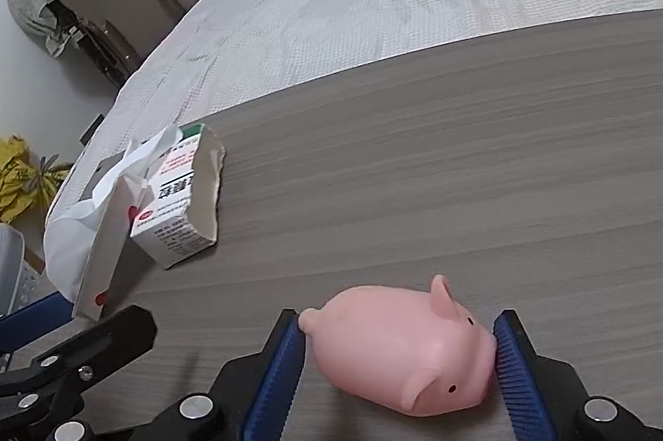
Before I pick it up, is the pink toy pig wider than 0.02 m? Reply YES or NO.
YES

